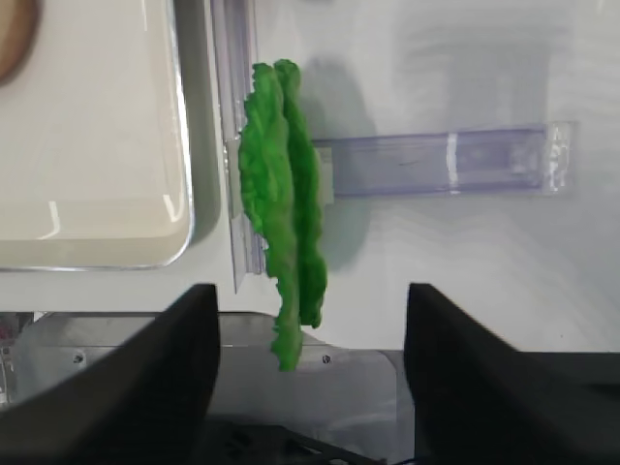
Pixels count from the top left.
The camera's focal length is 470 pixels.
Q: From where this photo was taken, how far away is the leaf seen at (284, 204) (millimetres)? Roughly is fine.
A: ~143 mm.
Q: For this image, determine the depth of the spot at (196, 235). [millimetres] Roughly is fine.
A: ~281 mm.
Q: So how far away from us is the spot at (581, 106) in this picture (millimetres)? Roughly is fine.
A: ~244 mm.
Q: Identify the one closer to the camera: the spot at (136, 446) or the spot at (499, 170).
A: The spot at (136, 446).
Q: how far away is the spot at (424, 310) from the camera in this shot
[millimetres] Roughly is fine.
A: ~103 mm.
